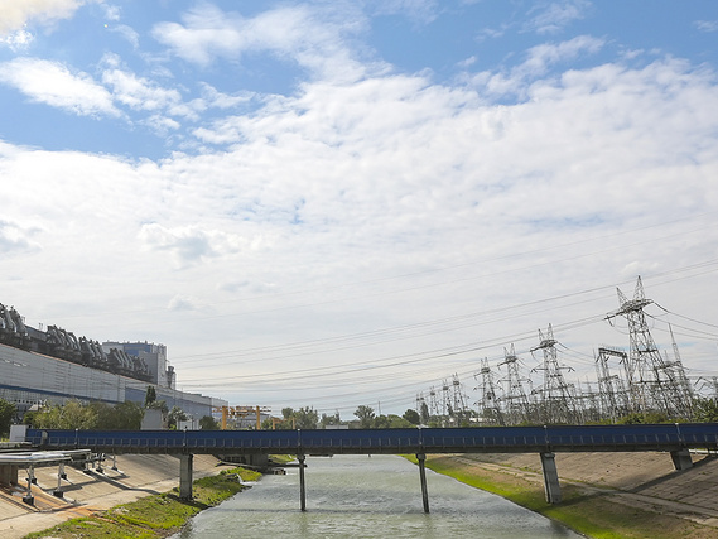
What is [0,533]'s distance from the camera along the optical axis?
26529 mm

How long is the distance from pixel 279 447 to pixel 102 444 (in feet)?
53.6

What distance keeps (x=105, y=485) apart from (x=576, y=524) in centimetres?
3524

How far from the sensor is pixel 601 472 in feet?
207

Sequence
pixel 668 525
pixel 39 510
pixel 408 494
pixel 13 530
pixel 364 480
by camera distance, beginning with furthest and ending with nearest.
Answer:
pixel 364 480 > pixel 408 494 > pixel 668 525 > pixel 39 510 > pixel 13 530

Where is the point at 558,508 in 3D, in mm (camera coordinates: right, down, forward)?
(14300, 18160, 52702)

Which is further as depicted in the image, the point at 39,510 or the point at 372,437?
the point at 372,437

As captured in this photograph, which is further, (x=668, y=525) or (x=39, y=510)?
(x=668, y=525)

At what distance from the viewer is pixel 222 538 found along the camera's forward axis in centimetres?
3756

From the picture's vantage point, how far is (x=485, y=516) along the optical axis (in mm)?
49885

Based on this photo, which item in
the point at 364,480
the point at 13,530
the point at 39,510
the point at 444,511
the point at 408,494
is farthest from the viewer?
the point at 364,480

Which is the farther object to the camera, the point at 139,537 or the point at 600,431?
the point at 600,431

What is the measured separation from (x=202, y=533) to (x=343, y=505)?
1876 centimetres

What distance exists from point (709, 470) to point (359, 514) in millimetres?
24969

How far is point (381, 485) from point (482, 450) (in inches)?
907

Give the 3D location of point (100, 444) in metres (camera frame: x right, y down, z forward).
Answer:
(-23.98, 16.35, 54.49)

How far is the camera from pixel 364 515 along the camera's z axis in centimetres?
4971

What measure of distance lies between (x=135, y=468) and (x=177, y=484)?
16.0ft

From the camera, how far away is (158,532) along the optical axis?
1490 inches

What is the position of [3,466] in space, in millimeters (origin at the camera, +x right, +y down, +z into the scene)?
(-22972, 12856, 36694)

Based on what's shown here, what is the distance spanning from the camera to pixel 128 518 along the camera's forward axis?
37404 millimetres

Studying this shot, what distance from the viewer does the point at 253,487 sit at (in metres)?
73.6

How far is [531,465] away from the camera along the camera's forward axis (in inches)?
3087
